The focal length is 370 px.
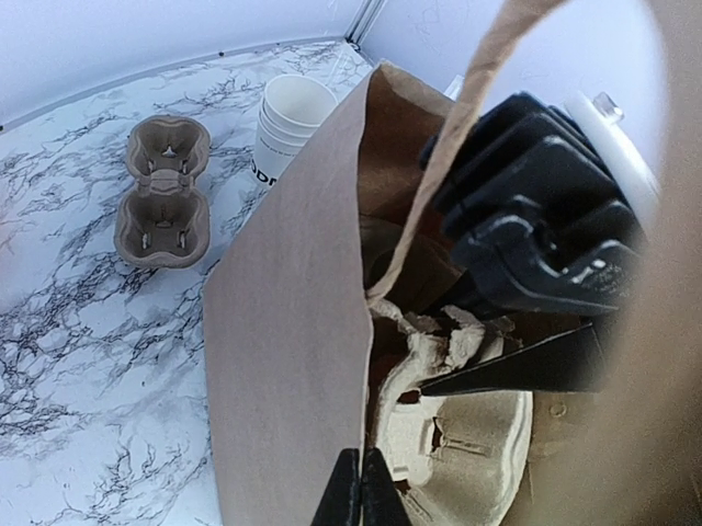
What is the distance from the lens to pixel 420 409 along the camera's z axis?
6.75 inches

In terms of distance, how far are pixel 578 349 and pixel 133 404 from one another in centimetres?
38.3

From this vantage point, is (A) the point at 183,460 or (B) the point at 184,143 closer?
(A) the point at 183,460

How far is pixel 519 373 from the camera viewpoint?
0.380 ft

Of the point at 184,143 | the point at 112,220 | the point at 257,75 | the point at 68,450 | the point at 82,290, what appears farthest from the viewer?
the point at 257,75

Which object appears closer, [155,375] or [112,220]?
[155,375]

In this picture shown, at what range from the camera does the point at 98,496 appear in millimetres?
257

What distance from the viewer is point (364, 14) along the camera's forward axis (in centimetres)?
71.0

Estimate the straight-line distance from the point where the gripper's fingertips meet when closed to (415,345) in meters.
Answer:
0.046

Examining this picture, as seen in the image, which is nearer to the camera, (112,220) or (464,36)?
(112,220)

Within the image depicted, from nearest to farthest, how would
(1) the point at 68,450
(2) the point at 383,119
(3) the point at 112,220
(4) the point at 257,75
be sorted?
1. (2) the point at 383,119
2. (1) the point at 68,450
3. (3) the point at 112,220
4. (4) the point at 257,75

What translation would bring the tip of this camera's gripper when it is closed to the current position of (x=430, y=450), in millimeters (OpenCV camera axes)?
(37, 42, 83)

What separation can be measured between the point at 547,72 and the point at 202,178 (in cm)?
60.0

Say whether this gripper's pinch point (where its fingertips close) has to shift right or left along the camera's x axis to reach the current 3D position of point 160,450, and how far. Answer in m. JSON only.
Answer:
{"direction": "left", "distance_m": 0.199}

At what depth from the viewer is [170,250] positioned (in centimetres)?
39.1

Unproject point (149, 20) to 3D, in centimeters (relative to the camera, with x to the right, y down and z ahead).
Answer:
(-32.1, -38.6, 42.0)

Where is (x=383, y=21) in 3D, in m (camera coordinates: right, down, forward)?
(0.059, -0.570, 0.717)

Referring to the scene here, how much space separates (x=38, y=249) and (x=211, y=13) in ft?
1.509

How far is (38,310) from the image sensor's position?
0.986 feet

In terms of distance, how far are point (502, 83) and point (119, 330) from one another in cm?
73.1

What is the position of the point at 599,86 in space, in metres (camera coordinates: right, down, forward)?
(0.414, -0.315, 0.487)

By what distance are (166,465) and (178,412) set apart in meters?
0.058

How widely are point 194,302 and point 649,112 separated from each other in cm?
73.2

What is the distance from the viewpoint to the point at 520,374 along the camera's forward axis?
0.116m

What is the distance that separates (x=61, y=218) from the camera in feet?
1.141

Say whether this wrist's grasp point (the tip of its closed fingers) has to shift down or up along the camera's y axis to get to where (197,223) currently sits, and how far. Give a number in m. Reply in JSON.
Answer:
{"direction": "up", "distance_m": 0.104}

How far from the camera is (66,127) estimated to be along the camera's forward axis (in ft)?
1.273
